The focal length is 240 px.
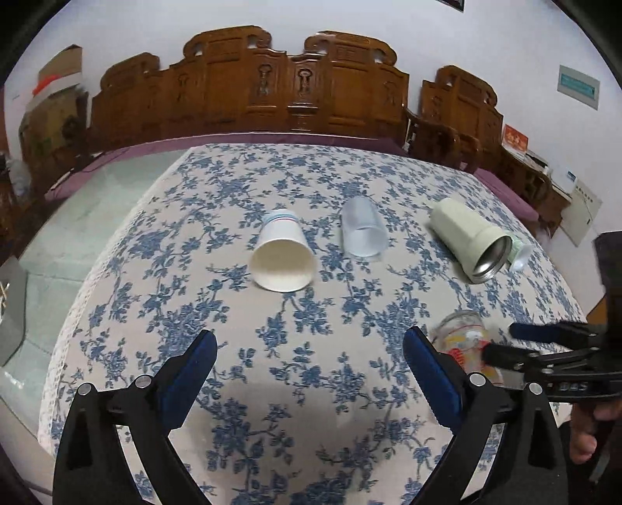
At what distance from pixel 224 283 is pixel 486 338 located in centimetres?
28.4

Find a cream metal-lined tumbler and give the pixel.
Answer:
[469, 241]

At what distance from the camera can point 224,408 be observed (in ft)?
0.551

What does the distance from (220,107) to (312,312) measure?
132.1 cm

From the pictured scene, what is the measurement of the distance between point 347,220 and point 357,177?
249 millimetres

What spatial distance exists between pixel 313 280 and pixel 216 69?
54.43 inches

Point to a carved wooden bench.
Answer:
(249, 89)

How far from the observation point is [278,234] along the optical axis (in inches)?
9.24

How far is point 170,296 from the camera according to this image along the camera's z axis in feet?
0.794

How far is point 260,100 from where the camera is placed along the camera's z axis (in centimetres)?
105.8

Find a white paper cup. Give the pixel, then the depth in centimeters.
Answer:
(282, 256), 24.2 centimeters

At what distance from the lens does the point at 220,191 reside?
415mm

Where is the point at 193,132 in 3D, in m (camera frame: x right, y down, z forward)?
(-0.675, -0.757, 1.106)

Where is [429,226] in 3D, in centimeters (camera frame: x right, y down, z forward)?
(21.8, -6.8, 39.7)

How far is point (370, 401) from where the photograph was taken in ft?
0.607

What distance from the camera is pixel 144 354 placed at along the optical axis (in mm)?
186

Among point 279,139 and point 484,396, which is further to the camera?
point 279,139

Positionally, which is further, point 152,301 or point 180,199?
point 180,199

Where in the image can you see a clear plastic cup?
[364,233]

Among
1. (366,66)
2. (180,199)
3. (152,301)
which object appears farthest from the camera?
(366,66)

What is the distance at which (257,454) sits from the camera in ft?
0.470
